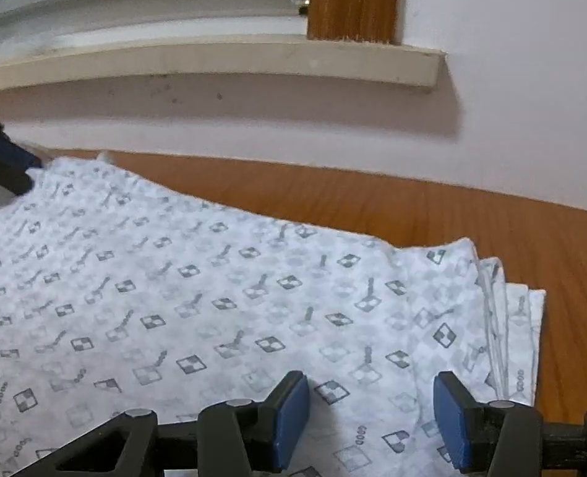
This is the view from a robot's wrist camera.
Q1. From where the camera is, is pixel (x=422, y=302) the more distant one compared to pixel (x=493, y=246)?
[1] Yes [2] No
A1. 2

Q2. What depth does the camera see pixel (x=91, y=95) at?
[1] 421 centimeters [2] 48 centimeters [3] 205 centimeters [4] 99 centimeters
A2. 2

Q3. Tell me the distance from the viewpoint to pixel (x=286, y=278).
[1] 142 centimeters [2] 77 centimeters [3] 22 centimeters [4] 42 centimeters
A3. 3

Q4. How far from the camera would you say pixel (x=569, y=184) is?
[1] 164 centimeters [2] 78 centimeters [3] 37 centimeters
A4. 3

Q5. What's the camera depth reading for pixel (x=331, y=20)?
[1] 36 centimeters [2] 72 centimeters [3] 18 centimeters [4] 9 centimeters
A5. 1

